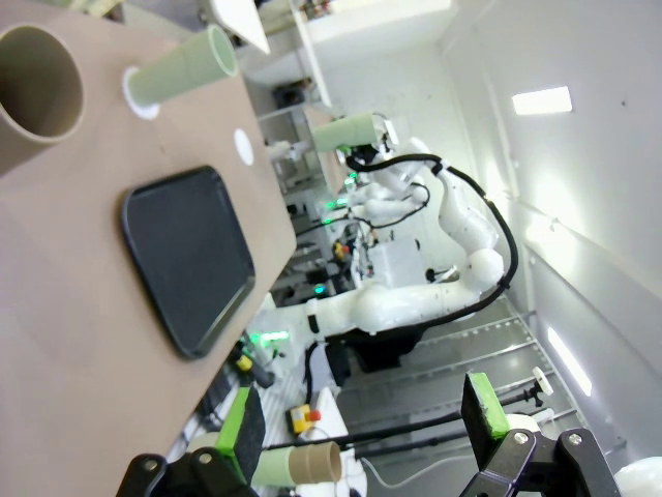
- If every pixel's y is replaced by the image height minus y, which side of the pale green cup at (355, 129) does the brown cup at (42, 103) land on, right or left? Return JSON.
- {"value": "left"}
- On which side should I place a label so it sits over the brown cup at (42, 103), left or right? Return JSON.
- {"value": "left"}
